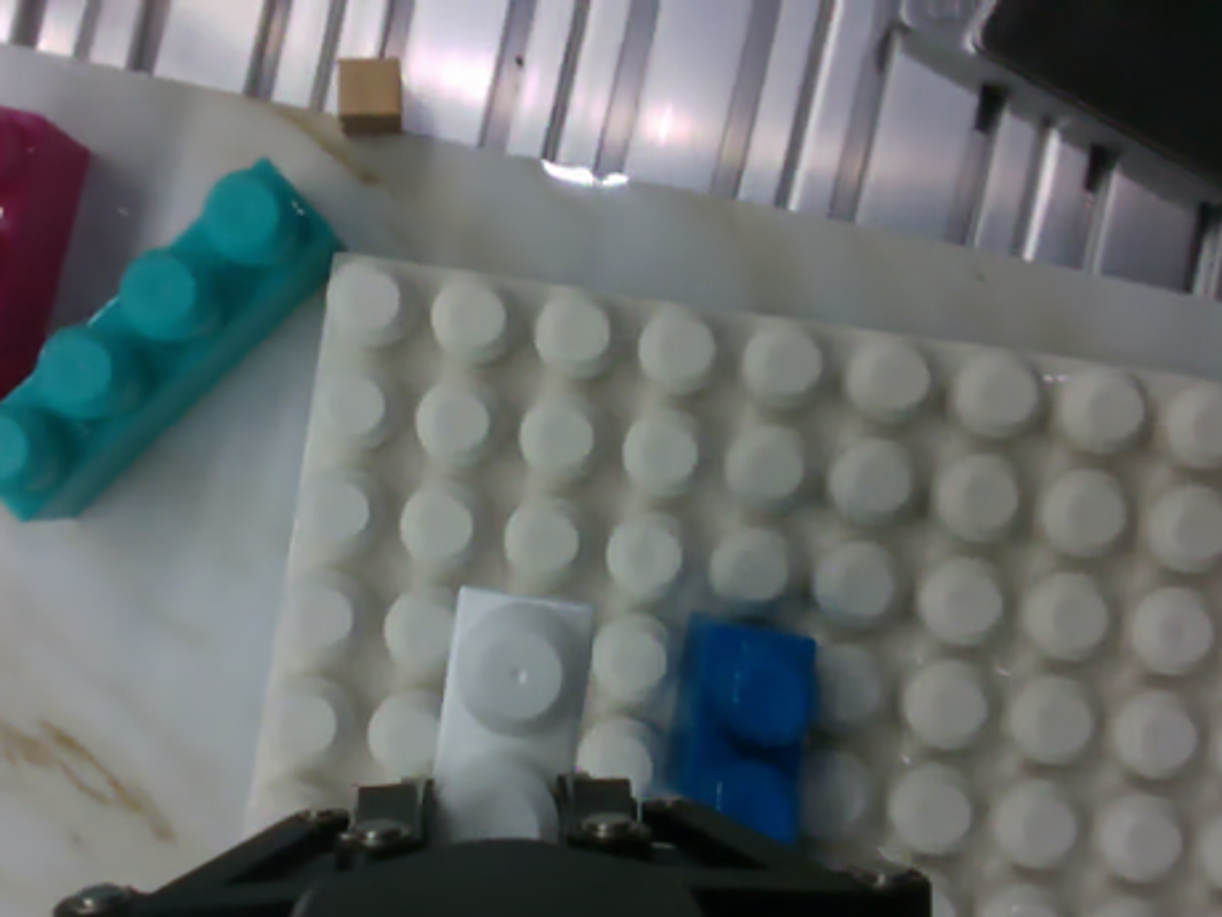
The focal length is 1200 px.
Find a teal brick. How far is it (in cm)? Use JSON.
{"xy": [150, 336], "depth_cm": 34.7}
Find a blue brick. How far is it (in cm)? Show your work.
Position in the image: (745, 716)
Edge pixels: (676, 719), (807, 738)
Span in pixels = √((807 − 676)² + (738 − 719)²) = 132 px
Physical span ≈ 3.7 cm
Depth = focal length × physical span / span in pixels = 1200 × 3.7 / 132 = 33.6 cm
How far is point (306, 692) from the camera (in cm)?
35.8
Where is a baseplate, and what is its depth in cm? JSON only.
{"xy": [1040, 556], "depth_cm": 36.7}
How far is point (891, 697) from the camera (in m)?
0.369
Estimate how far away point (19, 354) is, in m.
0.384
